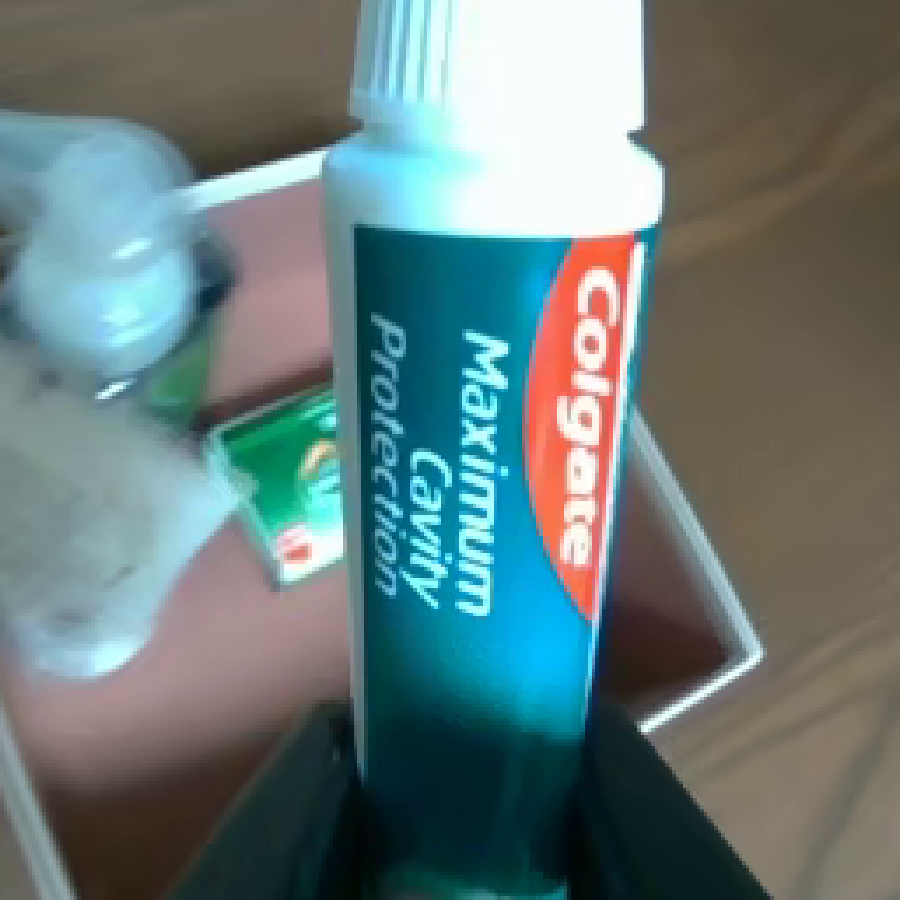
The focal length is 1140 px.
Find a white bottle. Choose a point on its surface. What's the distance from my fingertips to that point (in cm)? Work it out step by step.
Where the fingertips would meet: at (429, 758), depth ~ 9.5 cm
White bottle: at (488, 183), depth ~ 6.5 cm
Ahead = object depth - fingertip depth = 6.5 - 9.5 = -3.0 cm
Right of the fingertips ~ 0.4 cm
Down from the fingertips ~ -4.3 cm
Distance = sqrt(ahead**2 + right**2 + down**2) = sqrt((-3.0)**2 + 0.4**2 + (-4.3)**2) = 5.3 cm
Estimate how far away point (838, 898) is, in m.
0.39
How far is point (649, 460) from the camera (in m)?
0.34
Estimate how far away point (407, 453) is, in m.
0.07
